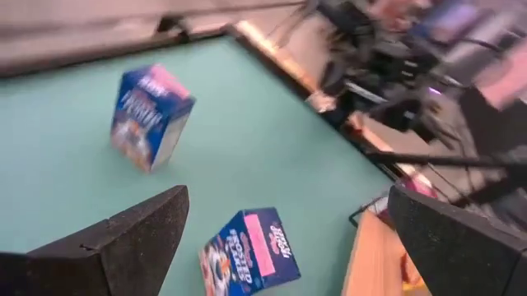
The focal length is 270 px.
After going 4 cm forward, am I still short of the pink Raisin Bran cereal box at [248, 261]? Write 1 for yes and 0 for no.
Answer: 1
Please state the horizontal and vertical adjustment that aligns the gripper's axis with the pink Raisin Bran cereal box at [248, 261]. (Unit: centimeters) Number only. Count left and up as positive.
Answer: [+2.6, -12.2]
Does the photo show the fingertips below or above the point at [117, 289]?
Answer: above
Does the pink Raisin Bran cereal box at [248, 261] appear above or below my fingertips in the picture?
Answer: below
